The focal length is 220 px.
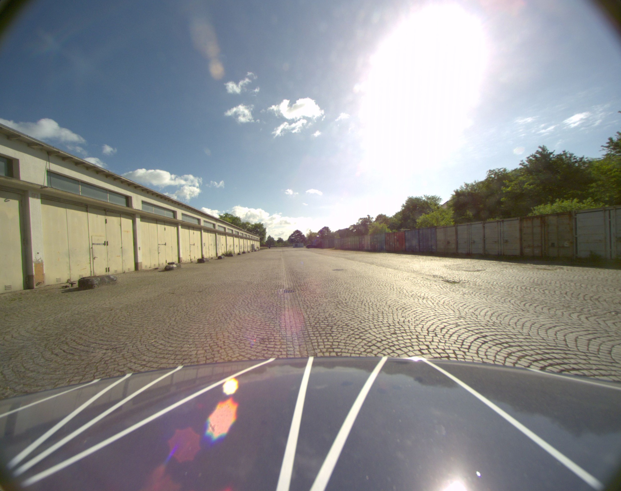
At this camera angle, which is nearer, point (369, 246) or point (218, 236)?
point (218, 236)

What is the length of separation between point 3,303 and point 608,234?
23.7 metres

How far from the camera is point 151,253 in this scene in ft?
52.3

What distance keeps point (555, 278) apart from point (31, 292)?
63.6 feet

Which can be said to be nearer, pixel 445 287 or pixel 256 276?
pixel 445 287

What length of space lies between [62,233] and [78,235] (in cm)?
82

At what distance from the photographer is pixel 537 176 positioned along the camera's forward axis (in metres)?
28.4

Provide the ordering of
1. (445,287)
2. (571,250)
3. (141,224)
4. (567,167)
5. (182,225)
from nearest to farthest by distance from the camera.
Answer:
(445,287) → (571,250) → (141,224) → (182,225) → (567,167)

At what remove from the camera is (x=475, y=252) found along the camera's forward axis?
16773 millimetres

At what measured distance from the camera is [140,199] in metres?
14.7

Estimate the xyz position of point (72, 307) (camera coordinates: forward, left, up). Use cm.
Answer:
(615, 676, -168)

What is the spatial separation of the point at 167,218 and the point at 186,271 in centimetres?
572

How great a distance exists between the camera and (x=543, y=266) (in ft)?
35.4

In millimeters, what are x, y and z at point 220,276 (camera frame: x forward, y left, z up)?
(11911, 4998, -1571)

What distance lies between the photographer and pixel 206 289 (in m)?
8.50

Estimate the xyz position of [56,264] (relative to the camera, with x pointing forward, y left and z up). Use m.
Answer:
(9.19, 10.75, -0.70)

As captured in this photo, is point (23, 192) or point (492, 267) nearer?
point (23, 192)

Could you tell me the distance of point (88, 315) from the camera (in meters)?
5.42

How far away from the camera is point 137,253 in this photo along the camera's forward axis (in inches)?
558

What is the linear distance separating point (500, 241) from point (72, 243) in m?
24.3

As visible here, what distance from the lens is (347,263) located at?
56.6 ft

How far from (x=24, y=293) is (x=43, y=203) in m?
3.57

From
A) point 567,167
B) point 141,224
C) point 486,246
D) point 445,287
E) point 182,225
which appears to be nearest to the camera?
point 445,287
